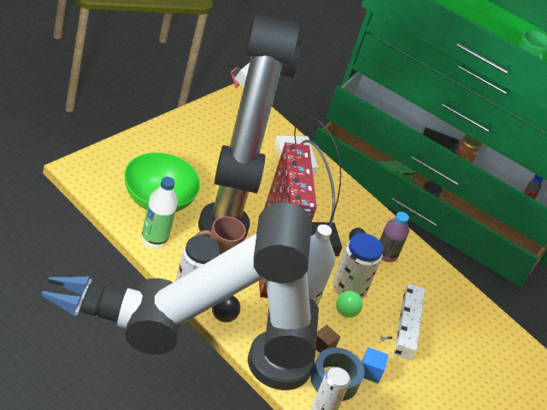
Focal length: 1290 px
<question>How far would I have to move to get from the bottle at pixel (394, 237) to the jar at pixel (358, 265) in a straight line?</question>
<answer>0.18 meters</answer>
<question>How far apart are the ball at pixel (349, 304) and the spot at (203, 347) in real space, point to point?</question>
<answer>0.95 meters</answer>
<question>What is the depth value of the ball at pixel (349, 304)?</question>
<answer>2.88 meters</answer>
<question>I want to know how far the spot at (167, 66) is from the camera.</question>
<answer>4.59 meters</answer>
